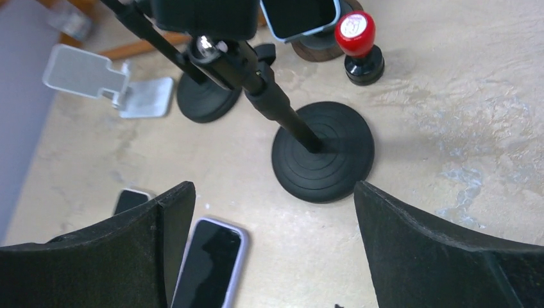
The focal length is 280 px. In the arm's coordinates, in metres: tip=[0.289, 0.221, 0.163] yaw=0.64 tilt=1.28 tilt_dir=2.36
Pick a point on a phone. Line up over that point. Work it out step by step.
Phone: pixel (210, 272)
Where the gripper would land: (342, 220)
Offset right in the picture ~ -0.151 m
Offset up in the picture ~ -0.051 m
Picture right, in the arm's axes = (cos(yaw), sin(yaw)) = (cos(0.64), sin(0.64)) = (0.802, 0.597)
Picture up, in the arm's axes = (-sin(yaw), cos(yaw)) = (-0.597, 0.802)
Move = offset right * picture right + offset up * picture up = -0.151 * (0.802, 0.597) + (-0.051) * (-0.597, 0.802) = (-0.091, -0.131) m
Target = tip + move = (0.289, 0.221) + (-0.091, -0.131) = (0.198, 0.090) m
Distance to move = sqrt((-0.091)**2 + (-0.131)**2) = 0.160 m
Lined up to begin with (within 0.02 m)? 0.160 >= 0.02, so no
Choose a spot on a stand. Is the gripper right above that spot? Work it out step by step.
Stand: pixel (323, 141)
Where the gripper would land: (342, 220)
Offset right in the picture ~ -0.009 m
Offset up in the picture ~ 0.079 m
Picture right, in the arm's axes = (cos(yaw), sin(yaw)) = (cos(0.64), sin(0.64)) = (0.802, 0.597)
Picture up, in the arm's axes = (-sin(yaw), cos(yaw)) = (-0.597, 0.802)
Move = offset right * picture right + offset up * picture up = -0.009 * (0.802, 0.597) + 0.079 * (-0.597, 0.802) = (-0.054, 0.058) m
Target = tip + move = (0.289, 0.221) + (-0.054, 0.058) = (0.235, 0.279) m
Distance to move = sqrt((-0.054)**2 + 0.058**2) = 0.079 m
Lined up (within 0.02 m)? 0.079 >= 0.02, so no
